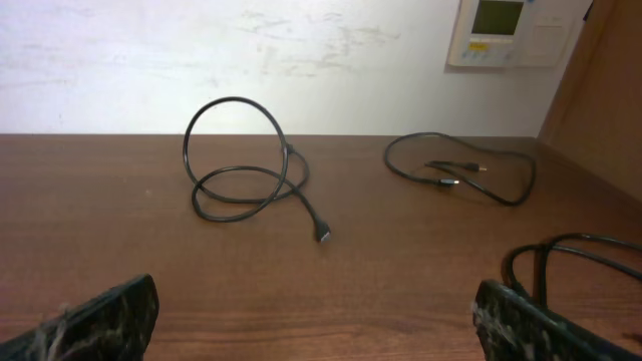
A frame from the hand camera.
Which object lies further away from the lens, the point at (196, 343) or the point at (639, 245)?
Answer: point at (639, 245)
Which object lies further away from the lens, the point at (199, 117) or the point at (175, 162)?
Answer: point at (199, 117)
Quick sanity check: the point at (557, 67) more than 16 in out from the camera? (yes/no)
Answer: Yes
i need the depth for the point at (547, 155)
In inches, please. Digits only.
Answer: 24.2
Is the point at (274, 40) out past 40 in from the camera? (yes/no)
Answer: No
